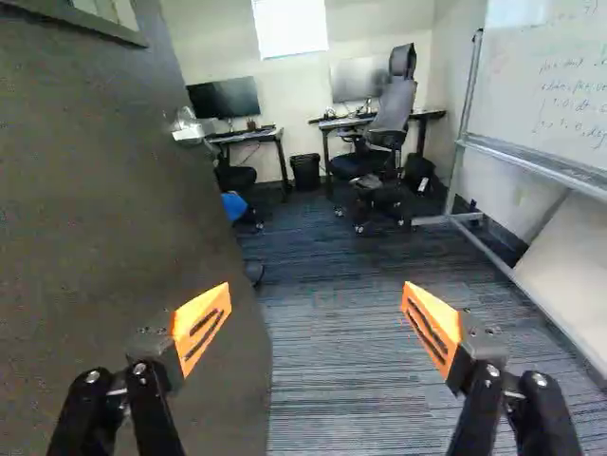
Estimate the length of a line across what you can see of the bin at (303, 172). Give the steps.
Real span ≈ 31.7 cm
Opposite edges: (293, 172), (319, 172)
Span in the image = 319 - 293 = 26 px
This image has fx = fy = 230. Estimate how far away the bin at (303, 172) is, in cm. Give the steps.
Depth = focal length · real span / span in the image = 230 · 31.7 / 26 = 280.4 cm
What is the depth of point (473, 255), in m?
1.497
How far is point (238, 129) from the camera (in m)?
2.743
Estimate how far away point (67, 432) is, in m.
0.075
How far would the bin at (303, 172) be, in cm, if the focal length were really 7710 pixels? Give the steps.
Depth = focal length · real span / span in the image = 7710 · 31.7 / 26 = 9400.3 cm
